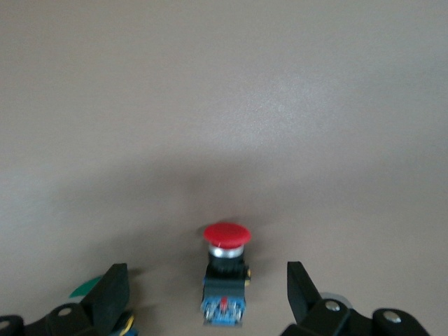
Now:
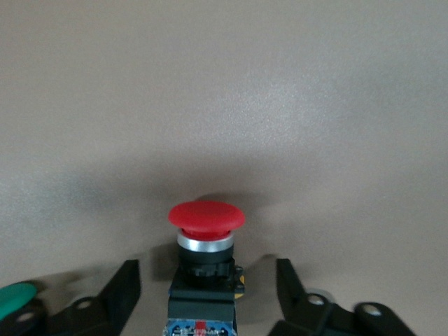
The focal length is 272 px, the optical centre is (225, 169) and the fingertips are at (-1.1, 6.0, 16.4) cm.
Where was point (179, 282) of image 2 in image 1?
[210, 275]
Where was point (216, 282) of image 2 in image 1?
[233, 274]
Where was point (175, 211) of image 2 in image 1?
[206, 231]
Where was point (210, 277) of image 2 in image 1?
[229, 272]
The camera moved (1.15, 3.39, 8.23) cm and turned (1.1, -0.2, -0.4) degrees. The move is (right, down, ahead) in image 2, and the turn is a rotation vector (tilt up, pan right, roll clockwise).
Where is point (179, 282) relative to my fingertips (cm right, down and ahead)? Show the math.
In image 1: (210, 275)
Lens distortion: small
With the camera's turn undone = (210, 275) rotated by (-1.1, 0.2, 0.4) degrees = (210, 281)
Shift in x = 210 − 179 = 31 px
Pixels from centre = 210 − 225 = -15 px
Depth = (focal length × move right − pixels from centre × move ahead) ÷ shift = (272 × 1.15 − (-15) × 8.23) ÷ 31 = (312.8 − (-123.45)) ÷ 31 = 436.25 ÷ 31 = 14.1 cm
Right of the camera = (x − centre x) × depth ÷ focal length = (179 − 225) × 14.1 ÷ 272 = -2.4 cm
Down from the camera = (y − centre y) × depth ÷ focal length = (282 − 169) × 14.1 ÷ 272 = 5.9 cm
From the fingertips = (right, down, depth) − fingertips = (-2.4, 5.9, 14.1) − (-1.1, 6.0, 16.4) = (-1.3, -0.1, -2.3) cm
Would closing now pinch that exact spot? yes
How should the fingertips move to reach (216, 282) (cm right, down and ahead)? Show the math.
In image 1: (233, 274)
Lens distortion: small
With the camera's turn undone = (233, 274) rotated by (-1.1, 0.2, 0.4) degrees = (233, 280)
Shift in x = 233 − 216 = 17 px
Pixels from centre = 233 − 225 = 8 px
Depth = (focal length × move right − pixels from centre × move ahead) ÷ shift = (272 × 1.15 − 8 × 8.23) ÷ 17 = (312.8 − 65.84) ÷ 17 = 246.96 ÷ 17 = 14.5 cm
Right of the camera = (x − centre x) × depth ÷ focal length = (216 − 225) × 14.5 ÷ 272 = -0.5 cm
Down from the camera = (y − centre y) × depth ÷ focal length = (282 − 169) × 14.5 ÷ 272 = 6.0 cm
From the fingertips = (right, down, depth) − fingertips = (-0.5, 6.0, 14.5) − (-1.1, 6.0, 16.4) = (0.6, 0.0, -1.9) cm
Would closing now pinch that exact spot? yes
